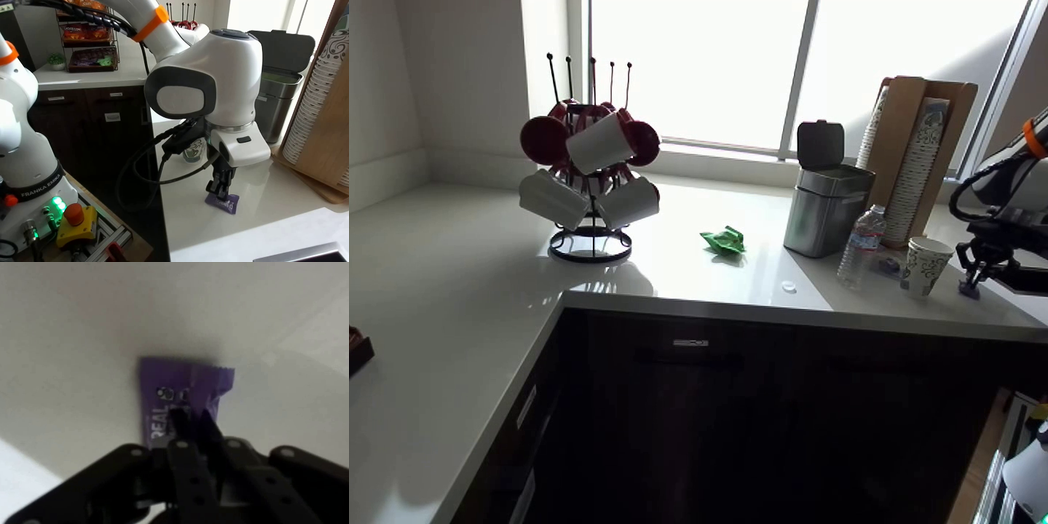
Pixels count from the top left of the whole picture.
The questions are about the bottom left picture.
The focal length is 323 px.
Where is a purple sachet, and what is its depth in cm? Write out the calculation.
Location: (168, 374)
Edge pixels: (140, 402), (220, 397)
Span in pixels = √((220 − 140)² + (402 − 397)²) = 80 px
True span ≈ 4.2 cm
Distance = focal length × true span ÷ span in pixels = 323 × 4.2 ÷ 80 = 17.0 cm
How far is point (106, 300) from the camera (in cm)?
15.6
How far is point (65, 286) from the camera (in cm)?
15.2
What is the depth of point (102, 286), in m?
0.15
